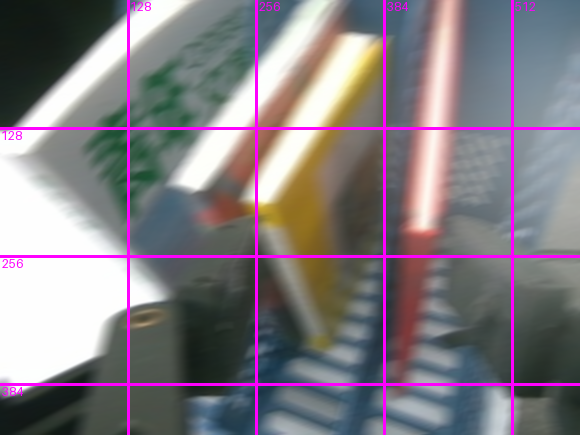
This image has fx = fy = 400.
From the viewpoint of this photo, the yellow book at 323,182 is 23.1 cm away.
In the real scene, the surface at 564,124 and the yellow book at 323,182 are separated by 13.5 cm, point to point.
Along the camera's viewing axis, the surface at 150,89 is 22.6 cm out.
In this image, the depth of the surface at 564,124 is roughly 20.1 cm.
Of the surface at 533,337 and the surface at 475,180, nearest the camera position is the surface at 533,337.
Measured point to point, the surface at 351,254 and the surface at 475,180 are 13.0 cm apart.
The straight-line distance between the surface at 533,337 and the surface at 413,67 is 16.2 cm.
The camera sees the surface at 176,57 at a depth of 23.6 cm.
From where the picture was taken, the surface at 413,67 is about 19.6 cm away.
